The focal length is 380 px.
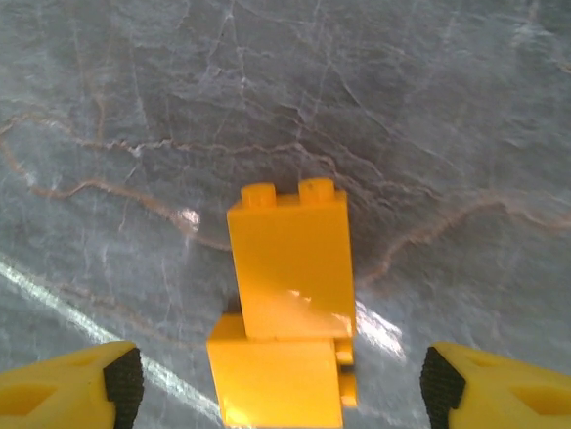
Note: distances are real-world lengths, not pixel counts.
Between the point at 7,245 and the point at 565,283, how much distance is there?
0.179 metres

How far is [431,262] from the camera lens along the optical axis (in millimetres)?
112

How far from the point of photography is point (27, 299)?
13.8 centimetres

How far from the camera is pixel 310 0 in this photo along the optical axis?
0.097 m

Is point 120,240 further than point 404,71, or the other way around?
point 120,240

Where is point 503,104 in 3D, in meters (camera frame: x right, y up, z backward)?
(0.055, 0.028, -0.097)

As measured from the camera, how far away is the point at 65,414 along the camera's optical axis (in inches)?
2.42

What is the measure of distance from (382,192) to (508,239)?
3.7 centimetres

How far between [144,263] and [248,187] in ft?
0.161

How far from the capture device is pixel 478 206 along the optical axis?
10.5cm

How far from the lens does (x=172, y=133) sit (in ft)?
0.368

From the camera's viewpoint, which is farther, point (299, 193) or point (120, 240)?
point (120, 240)

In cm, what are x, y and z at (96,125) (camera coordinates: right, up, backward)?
(-5.8, 2.7, -11.5)

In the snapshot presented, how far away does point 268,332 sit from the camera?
10.8cm

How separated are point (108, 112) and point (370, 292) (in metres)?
0.096

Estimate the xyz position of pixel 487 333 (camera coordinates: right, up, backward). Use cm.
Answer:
(6.1, -3.6, -11.5)

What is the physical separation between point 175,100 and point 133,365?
71 millimetres

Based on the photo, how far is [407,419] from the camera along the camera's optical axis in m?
0.128

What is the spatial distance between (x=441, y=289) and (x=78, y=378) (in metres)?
0.096

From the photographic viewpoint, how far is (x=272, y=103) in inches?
4.16
